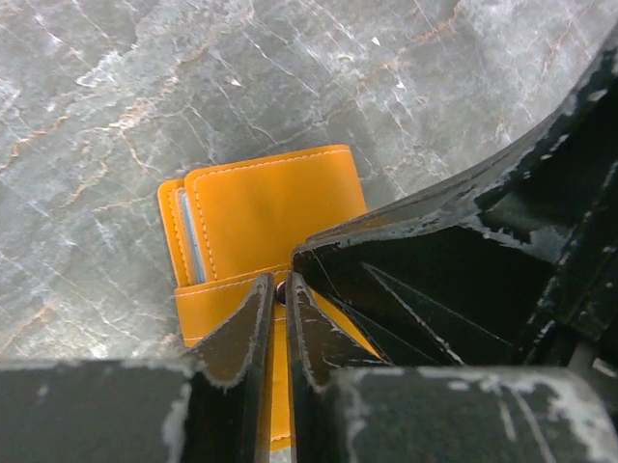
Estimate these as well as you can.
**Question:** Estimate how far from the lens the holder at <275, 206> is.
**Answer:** 15.7 cm

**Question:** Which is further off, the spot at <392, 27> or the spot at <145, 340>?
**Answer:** The spot at <392, 27>

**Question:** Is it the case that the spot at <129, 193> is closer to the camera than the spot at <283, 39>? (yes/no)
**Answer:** Yes

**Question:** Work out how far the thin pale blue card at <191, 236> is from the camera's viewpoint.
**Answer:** 15.2 cm

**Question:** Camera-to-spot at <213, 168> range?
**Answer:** 15.5 cm

